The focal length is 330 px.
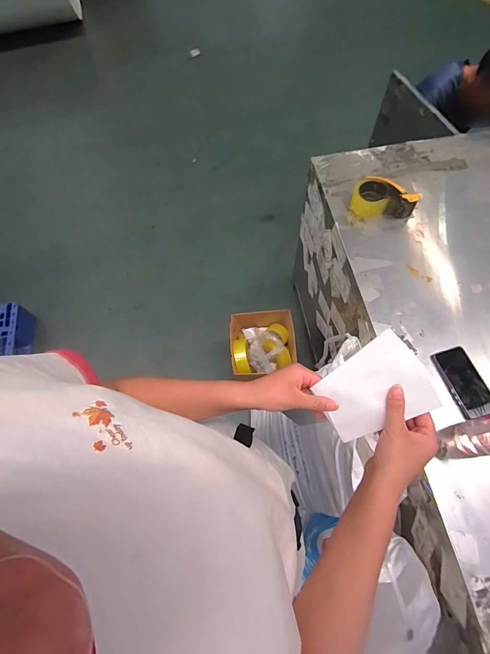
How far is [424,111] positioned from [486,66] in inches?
13.54

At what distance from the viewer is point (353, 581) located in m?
0.351

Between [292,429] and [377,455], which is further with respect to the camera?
[292,429]

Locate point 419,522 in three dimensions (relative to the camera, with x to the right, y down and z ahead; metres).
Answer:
(0.423, 0.476, 0.790)

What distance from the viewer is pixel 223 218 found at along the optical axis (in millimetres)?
2222

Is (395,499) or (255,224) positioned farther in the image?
(255,224)

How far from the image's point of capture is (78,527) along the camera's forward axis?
199 millimetres

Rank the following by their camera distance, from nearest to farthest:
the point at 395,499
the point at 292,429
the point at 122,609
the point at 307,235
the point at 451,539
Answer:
the point at 122,609 < the point at 395,499 < the point at 451,539 < the point at 292,429 < the point at 307,235

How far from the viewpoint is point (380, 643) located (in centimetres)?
77.7

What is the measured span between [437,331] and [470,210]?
1.488 feet

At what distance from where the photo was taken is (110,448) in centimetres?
26.0

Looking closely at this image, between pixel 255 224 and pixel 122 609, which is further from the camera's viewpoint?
pixel 255 224

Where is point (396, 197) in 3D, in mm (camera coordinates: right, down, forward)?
(451, -385, 967)

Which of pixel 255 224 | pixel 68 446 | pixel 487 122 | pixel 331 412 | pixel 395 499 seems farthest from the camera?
pixel 255 224

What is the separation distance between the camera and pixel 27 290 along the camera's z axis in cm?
200.0

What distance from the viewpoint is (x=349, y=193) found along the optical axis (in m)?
1.027

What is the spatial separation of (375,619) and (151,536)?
94.4cm

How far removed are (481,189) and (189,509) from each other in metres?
1.264

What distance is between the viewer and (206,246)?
215.5 centimetres

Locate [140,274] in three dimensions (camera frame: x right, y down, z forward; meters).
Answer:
(-0.663, -0.331, 2.065)

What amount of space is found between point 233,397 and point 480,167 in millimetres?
1200

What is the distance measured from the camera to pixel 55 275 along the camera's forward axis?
206.8 cm

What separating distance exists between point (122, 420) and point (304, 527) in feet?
3.881
